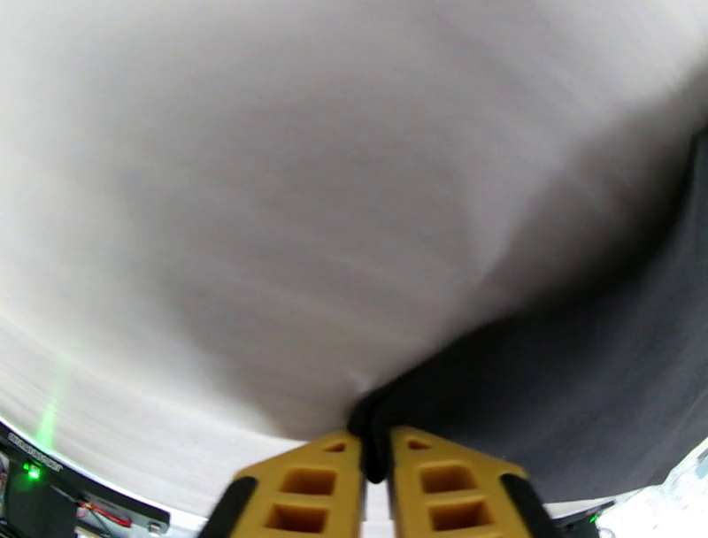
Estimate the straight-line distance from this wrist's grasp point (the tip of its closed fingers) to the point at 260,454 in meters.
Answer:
0.03

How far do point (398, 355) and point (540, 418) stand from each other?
0.179ft

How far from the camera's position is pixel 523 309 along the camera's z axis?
0.06 metres

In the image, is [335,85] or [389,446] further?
[389,446]

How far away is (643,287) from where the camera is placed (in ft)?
0.21

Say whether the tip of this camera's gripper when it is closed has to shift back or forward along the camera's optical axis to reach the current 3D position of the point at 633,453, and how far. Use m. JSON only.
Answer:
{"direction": "forward", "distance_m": 0.040}

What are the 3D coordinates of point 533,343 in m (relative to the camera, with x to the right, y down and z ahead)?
(0.034, 0.017, 0.070)

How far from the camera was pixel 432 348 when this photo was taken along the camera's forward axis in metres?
0.07

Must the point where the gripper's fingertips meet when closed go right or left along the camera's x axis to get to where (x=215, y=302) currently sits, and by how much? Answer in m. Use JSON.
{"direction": "left", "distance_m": 0.027}

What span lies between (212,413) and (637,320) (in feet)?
0.34

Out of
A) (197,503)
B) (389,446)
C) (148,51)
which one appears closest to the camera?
(148,51)

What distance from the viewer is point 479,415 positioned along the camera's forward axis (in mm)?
83

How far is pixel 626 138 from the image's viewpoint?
0.147 feet

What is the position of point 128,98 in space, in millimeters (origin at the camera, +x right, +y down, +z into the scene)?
(-30, -20, 35)

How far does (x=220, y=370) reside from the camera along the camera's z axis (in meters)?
0.07

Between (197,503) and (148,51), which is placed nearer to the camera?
(148,51)

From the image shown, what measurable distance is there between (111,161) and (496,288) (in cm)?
6.3

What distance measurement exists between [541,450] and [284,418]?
0.09 m

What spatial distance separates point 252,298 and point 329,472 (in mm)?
40

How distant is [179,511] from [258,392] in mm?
156

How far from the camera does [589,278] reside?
6.2 cm

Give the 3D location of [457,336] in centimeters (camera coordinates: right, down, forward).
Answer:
(1.6, 1.4, 6.6)

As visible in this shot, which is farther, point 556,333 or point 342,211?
point 556,333

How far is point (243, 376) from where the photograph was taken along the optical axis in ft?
0.22

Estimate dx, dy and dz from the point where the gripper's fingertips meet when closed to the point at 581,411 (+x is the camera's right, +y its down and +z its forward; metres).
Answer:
(0.063, -0.002, 0.002)

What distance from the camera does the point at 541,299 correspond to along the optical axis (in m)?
0.06

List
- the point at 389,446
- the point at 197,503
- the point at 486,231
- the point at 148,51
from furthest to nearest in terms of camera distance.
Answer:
the point at 197,503, the point at 389,446, the point at 486,231, the point at 148,51
